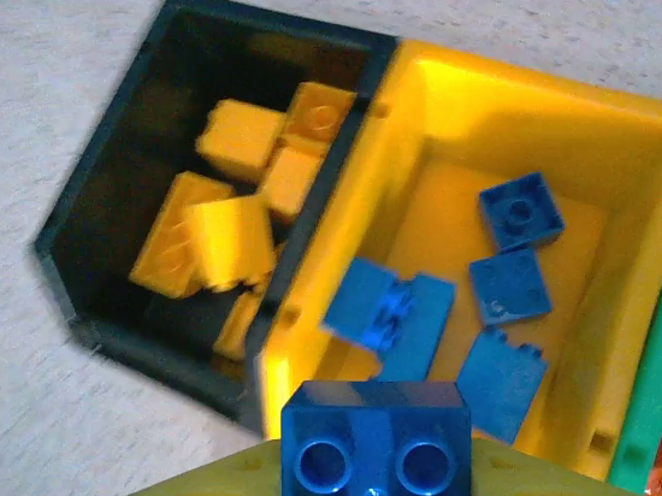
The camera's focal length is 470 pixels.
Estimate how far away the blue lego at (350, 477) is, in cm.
7.4
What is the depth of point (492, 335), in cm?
20.3
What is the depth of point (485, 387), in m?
0.20
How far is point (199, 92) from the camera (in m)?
0.25
